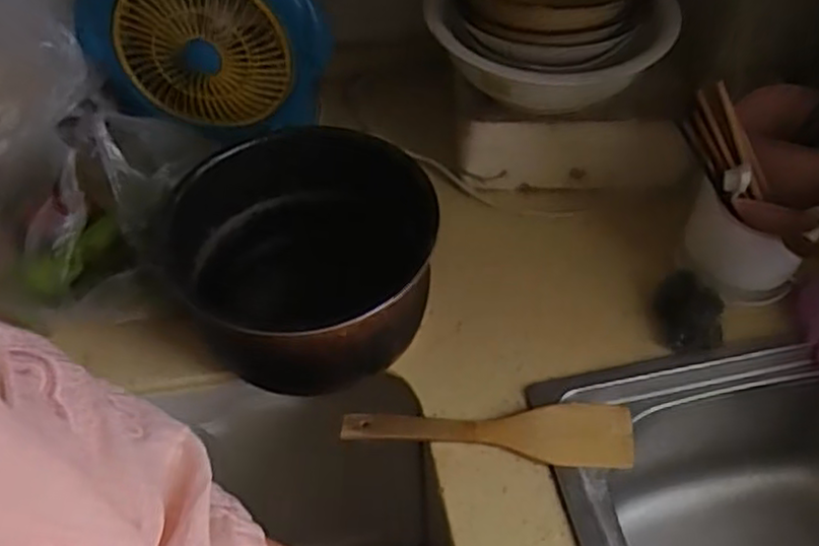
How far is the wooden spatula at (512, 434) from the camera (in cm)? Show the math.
Endpoints: (341, 425), (634, 438)
Physical size ≈ 25.0 cm
Apparent size = √((634 - 341)² + (438 - 425)²) = 293 px
Focal length ≈ 710 px
Distance = focal length × physical size / apparent size = 710 × 25.0 / 293 = 60.6 cm
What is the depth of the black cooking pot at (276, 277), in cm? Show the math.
Endpoints: (148, 249), (434, 249)
Physical size ≈ 26.7 cm
Apparent size = 434 - 148 = 286 px
Distance = focal length × physical size / apparent size = 710 × 26.7 / 286 = 66.3 cm
